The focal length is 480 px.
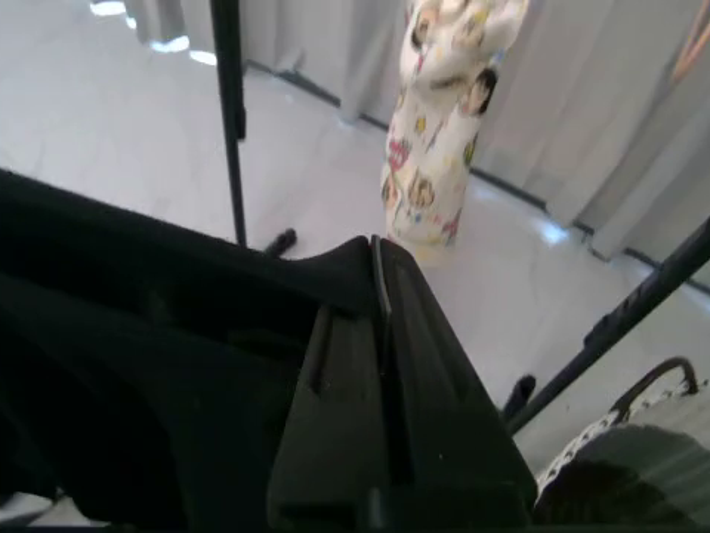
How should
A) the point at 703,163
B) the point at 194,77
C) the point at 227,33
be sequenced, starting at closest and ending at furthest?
the point at 227,33 → the point at 703,163 → the point at 194,77

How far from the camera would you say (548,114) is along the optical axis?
1.36 metres

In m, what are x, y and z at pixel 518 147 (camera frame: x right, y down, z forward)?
(0.490, -0.359, 1.468)

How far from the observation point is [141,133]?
1.53 meters

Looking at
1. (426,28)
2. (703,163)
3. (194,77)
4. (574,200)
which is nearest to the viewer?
(426,28)

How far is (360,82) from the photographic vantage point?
1.58 m

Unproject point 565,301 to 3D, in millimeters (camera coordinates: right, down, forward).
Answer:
(571, 95, 1329)

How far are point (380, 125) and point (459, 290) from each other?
692 mm

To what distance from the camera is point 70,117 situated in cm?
153.9

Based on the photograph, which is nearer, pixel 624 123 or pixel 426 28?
pixel 426 28

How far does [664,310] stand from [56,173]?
1793mm

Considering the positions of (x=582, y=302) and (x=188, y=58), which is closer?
(x=582, y=302)

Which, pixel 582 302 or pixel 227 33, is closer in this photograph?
pixel 227 33

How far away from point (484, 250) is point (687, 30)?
671 millimetres

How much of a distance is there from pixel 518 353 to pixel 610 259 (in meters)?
0.45

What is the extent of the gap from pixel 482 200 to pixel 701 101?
0.59 meters

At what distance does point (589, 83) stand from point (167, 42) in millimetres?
1513

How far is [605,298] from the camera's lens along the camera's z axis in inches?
53.00

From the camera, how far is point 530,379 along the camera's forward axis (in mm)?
1139

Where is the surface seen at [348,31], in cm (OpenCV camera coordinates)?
(-2.3, -73.5, 149.5)

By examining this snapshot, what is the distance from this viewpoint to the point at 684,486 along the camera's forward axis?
854 mm

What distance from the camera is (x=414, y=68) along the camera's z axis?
0.52 metres

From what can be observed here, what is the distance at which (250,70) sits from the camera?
179.9 cm
